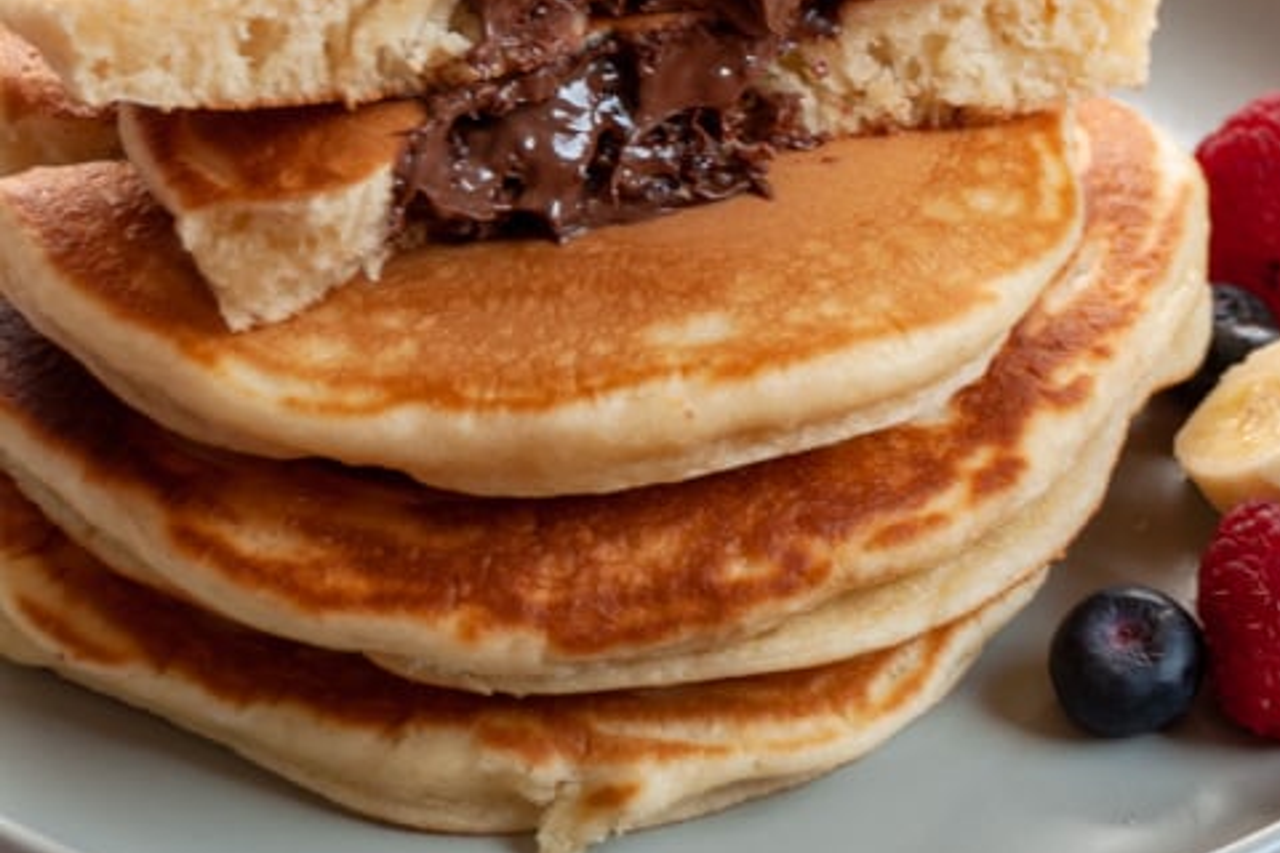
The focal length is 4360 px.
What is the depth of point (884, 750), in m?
0.40
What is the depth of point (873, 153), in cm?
42.5
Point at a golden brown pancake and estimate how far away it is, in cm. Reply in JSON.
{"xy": [865, 78], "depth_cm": 42.7}
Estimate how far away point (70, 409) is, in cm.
41.3
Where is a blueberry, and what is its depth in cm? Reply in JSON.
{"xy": [1126, 662], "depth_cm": 39.9}
